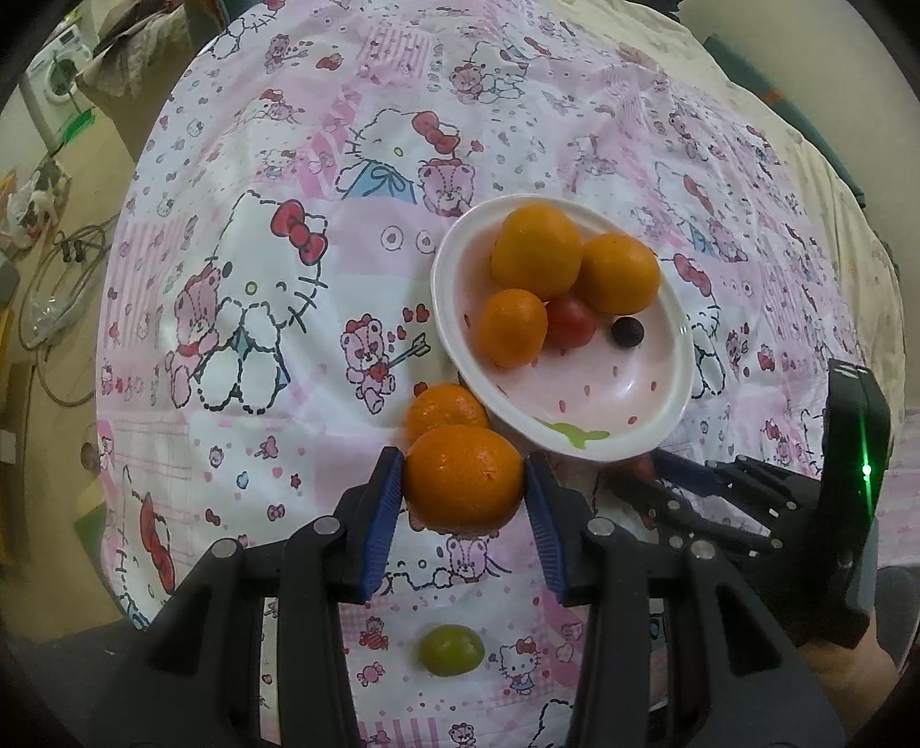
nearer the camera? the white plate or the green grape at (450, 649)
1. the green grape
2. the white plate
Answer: 1
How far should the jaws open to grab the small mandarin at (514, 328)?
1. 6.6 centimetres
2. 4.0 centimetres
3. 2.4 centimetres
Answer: 2
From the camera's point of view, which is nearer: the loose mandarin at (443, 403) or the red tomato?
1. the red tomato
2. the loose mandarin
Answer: 2
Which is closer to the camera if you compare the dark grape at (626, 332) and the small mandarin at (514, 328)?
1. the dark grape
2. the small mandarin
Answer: 2
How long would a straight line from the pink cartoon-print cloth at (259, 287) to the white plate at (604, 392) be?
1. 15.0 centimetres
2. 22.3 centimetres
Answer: 2
